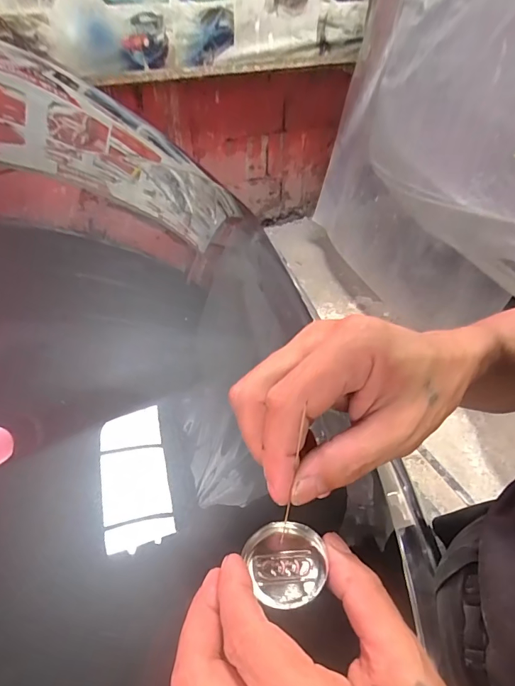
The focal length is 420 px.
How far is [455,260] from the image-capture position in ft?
5.567

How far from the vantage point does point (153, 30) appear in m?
2.068

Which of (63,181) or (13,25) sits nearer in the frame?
(63,181)

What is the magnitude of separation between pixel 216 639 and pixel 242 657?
0.073 ft

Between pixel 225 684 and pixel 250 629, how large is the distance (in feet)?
0.066

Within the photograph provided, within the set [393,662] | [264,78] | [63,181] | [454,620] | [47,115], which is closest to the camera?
[393,662]

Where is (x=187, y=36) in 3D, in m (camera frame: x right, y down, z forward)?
(-0.270, -1.221, 2.125)

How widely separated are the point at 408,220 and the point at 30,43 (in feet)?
4.992

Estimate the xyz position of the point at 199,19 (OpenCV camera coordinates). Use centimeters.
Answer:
(-21.0, -124.2, 205.5)

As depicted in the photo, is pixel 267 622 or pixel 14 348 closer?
pixel 267 622

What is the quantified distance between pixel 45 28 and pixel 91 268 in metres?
0.934

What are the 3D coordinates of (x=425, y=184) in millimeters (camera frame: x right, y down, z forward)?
(657, -566, 1737)

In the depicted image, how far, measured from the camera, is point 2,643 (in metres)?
0.592

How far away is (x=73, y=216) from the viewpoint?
146.0cm

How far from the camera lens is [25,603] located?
2.065ft

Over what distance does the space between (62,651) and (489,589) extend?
0.668 m

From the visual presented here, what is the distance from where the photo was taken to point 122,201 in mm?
1337

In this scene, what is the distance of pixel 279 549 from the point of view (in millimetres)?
195

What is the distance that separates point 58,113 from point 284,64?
57.91 inches

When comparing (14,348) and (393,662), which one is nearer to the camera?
(393,662)

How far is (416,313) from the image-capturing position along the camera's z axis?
7.225ft

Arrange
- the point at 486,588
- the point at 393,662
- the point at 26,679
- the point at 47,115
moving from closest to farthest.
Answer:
the point at 393,662 → the point at 486,588 → the point at 26,679 → the point at 47,115

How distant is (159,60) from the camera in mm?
2157
